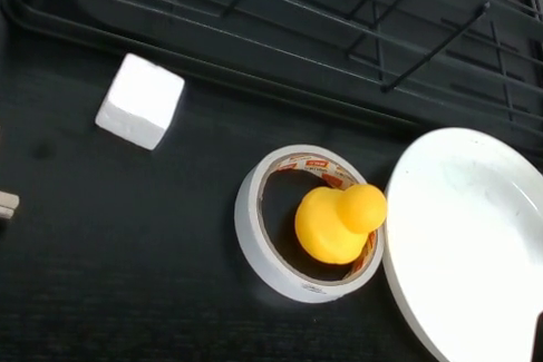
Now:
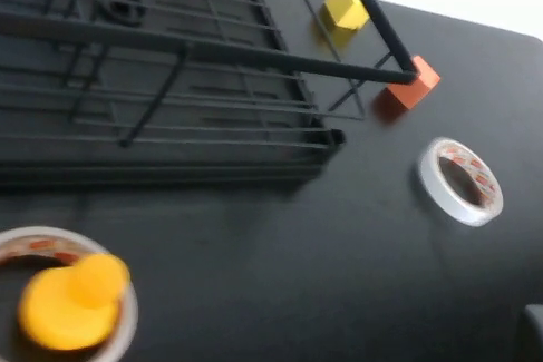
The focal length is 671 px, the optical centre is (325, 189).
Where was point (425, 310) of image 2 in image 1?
out of view
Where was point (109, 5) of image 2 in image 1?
out of view
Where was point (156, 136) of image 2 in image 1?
[417, 91]
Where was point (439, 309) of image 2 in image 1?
out of view
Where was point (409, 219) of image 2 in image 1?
out of view
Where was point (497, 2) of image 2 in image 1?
out of view
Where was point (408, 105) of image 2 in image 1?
out of view
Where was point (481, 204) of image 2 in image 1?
out of view
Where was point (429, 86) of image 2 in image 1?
out of view
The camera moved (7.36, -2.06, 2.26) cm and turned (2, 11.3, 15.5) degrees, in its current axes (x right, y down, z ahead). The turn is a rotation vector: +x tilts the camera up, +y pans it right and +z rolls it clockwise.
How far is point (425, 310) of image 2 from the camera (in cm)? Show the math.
In image 1: out of view, so can't triangulate
Estimated depth ≈ 55.7 cm
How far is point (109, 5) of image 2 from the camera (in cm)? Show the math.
In image 1: out of view, so can't triangulate
Estimated depth ≈ 55.0 cm
